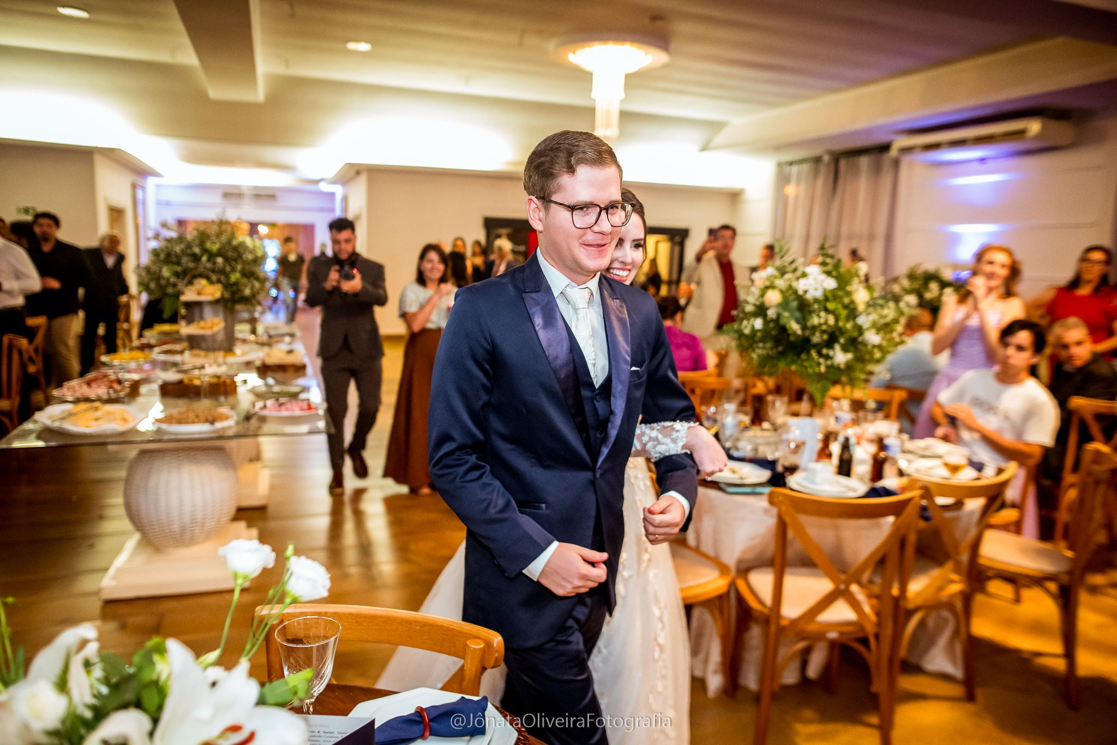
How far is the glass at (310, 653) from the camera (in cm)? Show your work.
Edges: (326, 617), (306, 713)
Real size ≈ 14.5 cm
Apparent size = √((326 - 306)² + (713 - 617)²) = 98 px
Focal length ≈ 740 px
Depth = focal length × real size / apparent size = 740 × 14.5 / 98 = 109.5 cm
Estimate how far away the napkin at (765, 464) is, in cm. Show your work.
Edges: (746, 458), (783, 487)
Real size ≈ 17.8 cm
Apparent size = √((783 - 746)² + (487 - 458)²) = 47 px
Depth = focal length × real size / apparent size = 740 × 17.8 / 47 = 280.3 cm
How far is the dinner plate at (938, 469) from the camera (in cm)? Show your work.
Edges: (907, 468), (979, 472)
Real size ≈ 28.8 cm
Apparent size = √((979 - 907)² + (472 - 468)²) = 72 px
Depth = focal length × real size / apparent size = 740 × 28.8 / 72 = 296.0 cm
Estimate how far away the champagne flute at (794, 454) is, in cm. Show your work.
Edges: (794, 437), (790, 474)
Real size ≈ 14.1 cm
Apparent size = √((794 - 790)² + (474 - 437)²) = 37 px
Depth = focal length × real size / apparent size = 740 × 14.1 / 37 = 282.0 cm
